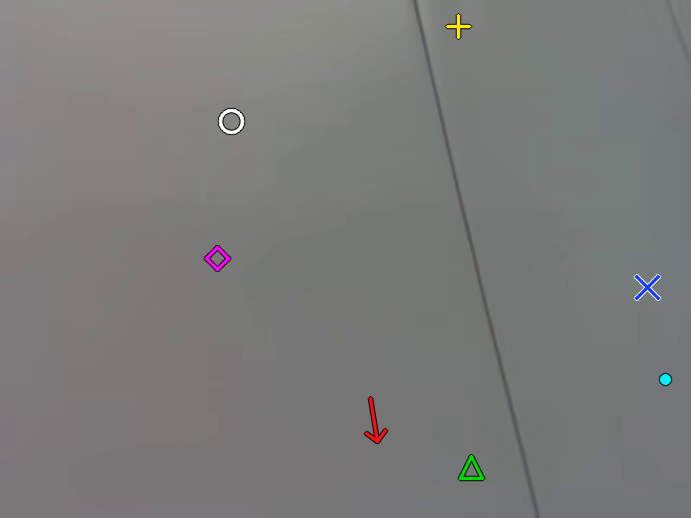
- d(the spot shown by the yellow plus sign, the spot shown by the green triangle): 40 cm
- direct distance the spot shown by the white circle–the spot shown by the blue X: 40 cm
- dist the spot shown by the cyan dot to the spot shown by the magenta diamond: 40 cm
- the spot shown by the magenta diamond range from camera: 46 cm
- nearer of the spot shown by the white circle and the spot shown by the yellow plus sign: the spot shown by the white circle
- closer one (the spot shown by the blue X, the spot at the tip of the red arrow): the spot at the tip of the red arrow
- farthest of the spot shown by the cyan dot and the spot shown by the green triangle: the spot shown by the cyan dot
